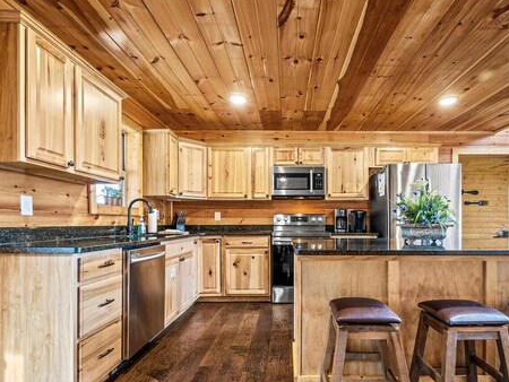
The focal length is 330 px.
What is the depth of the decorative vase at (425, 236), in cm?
213.1
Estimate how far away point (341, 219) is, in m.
4.73
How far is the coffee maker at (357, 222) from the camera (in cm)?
474.2
